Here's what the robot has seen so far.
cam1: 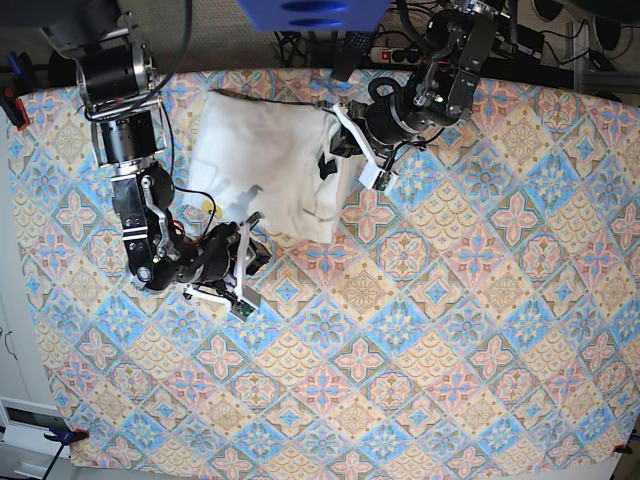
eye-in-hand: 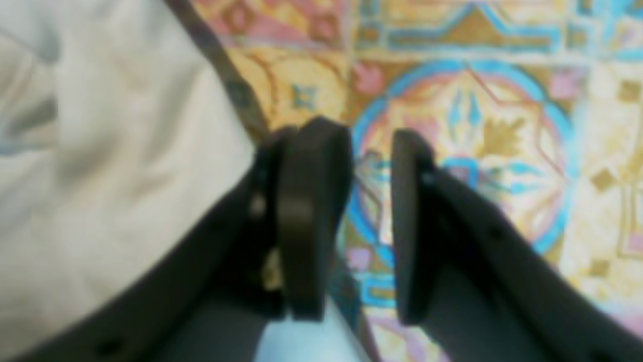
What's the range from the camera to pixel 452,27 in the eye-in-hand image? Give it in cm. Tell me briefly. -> Looks like 16.4 centimeters.
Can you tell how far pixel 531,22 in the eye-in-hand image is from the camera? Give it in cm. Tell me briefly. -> 15.8 centimeters.
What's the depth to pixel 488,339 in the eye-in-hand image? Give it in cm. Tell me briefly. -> Somewhere near 7.2 centimeters.
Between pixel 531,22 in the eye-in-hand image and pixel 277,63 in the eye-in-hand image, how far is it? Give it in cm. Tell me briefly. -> Approximately 9.4 centimeters.
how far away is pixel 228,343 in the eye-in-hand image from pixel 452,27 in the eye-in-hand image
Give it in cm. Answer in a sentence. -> They're about 13.5 centimeters apart.
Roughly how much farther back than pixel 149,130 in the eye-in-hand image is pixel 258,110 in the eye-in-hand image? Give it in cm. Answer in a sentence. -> I'd say 2.9 centimeters.
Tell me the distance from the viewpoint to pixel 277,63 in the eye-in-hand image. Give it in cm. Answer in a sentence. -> I'd say 17.8 centimeters.
